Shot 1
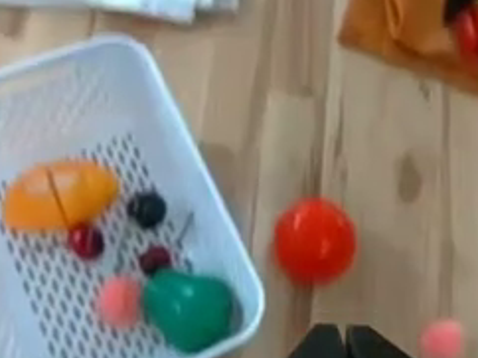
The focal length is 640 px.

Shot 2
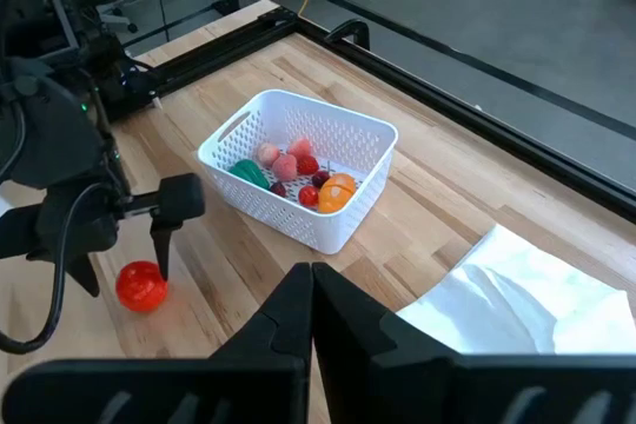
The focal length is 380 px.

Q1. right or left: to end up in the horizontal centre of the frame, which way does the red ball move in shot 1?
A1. Left

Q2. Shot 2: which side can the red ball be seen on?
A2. Left

